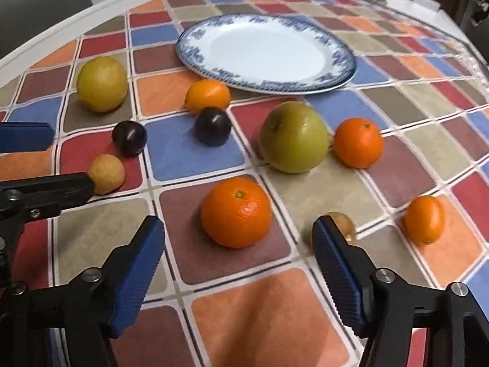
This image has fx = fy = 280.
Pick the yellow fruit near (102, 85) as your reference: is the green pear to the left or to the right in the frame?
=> Right
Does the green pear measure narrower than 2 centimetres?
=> No
